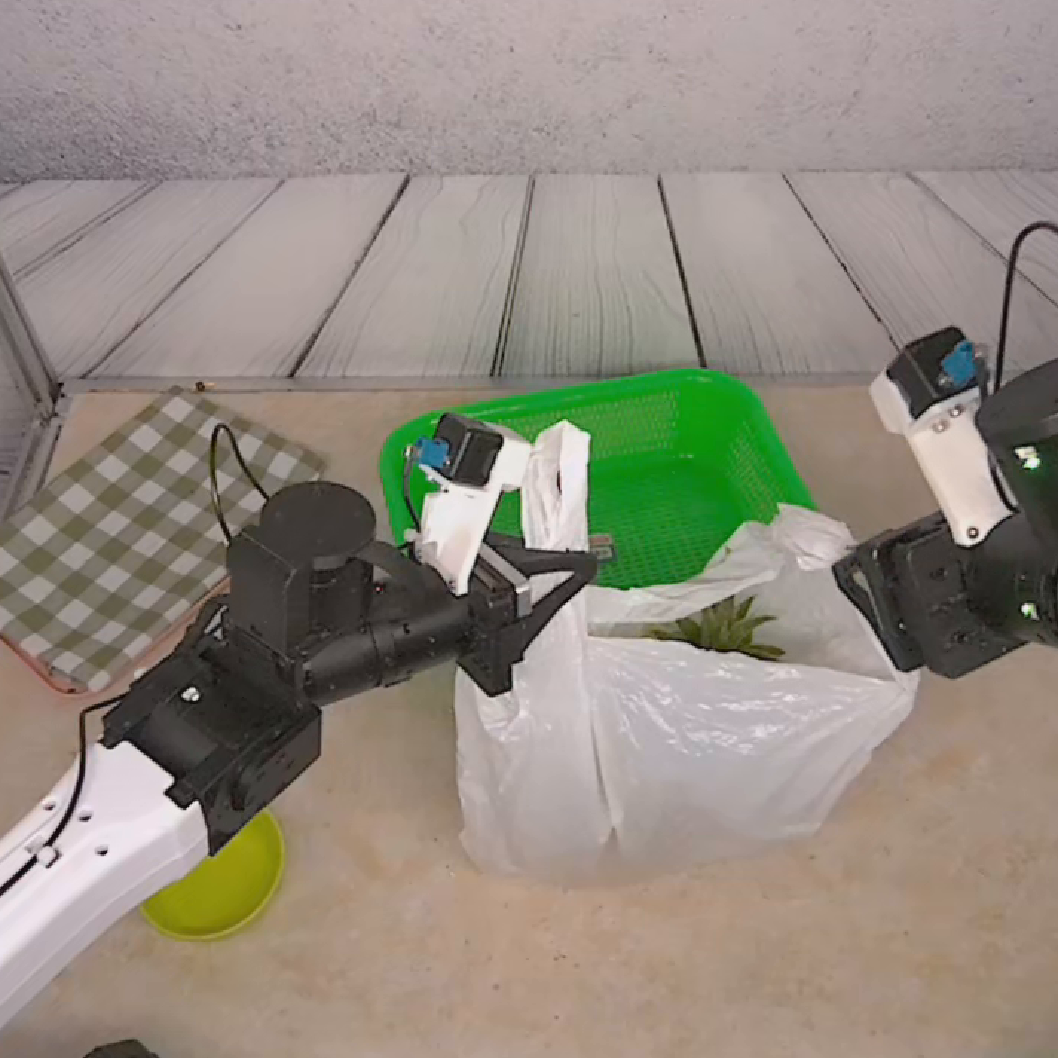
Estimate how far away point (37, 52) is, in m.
0.980
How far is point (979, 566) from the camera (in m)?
0.492
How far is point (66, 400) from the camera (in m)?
1.259
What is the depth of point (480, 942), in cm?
85.5
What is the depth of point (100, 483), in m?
1.140
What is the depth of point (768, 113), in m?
1.034
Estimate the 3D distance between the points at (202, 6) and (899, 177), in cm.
66.1
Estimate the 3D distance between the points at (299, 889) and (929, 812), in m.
0.515
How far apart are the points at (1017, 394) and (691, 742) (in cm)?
34.3
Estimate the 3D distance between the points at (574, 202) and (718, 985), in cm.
71.0
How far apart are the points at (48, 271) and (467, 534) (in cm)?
76.1
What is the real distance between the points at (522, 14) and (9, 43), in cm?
44.5
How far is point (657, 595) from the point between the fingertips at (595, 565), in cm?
6.9
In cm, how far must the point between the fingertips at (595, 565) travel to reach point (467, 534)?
10.9
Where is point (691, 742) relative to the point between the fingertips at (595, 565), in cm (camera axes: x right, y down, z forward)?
6.1, 11.0, 1.1
